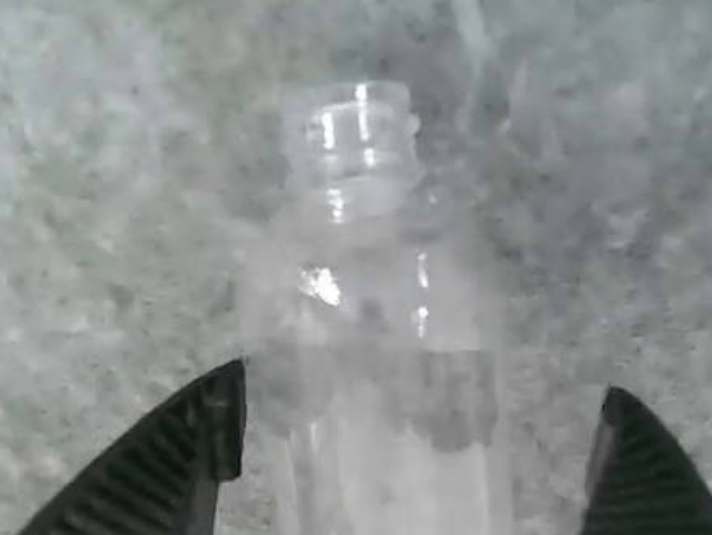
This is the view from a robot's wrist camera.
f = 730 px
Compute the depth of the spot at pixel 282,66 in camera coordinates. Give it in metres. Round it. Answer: Depth: 0.12 m.
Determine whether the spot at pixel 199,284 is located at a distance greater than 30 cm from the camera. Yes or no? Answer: no
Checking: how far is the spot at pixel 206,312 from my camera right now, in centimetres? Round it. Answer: About 14 cm from the camera.
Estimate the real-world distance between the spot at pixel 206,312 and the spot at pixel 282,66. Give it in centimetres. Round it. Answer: Roughly 5 cm.
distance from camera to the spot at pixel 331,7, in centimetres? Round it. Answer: Depth: 12 cm.
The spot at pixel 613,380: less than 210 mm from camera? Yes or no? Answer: yes
